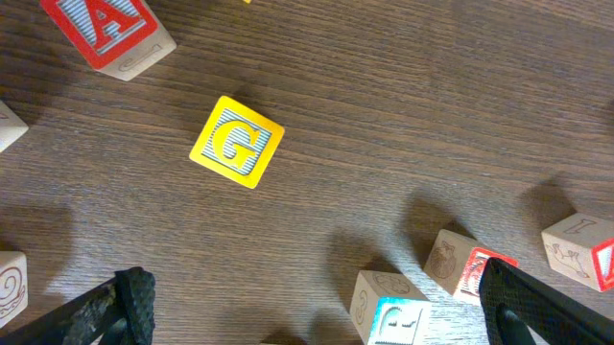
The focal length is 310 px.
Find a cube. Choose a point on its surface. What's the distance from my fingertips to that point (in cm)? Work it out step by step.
Where the fingertips would meet: pixel (304, 283), depth ~ 9.5 cm
Cube: pixel (390, 306), depth ~ 15.7 cm
Ahead = object depth - fingertip depth = 15.7 - 9.5 = 6.2 cm
Right of the fingertips ~ 4.3 cm
Down from the fingertips ~ 3.3 cm
Total distance = sqrt(ahead**2 + right**2 + down**2) = sqrt(6.2**2 + 4.3**2 + 3.3**2) = 8.2 cm
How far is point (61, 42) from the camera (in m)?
0.14
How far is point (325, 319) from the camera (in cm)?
18.6
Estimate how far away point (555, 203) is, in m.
0.20
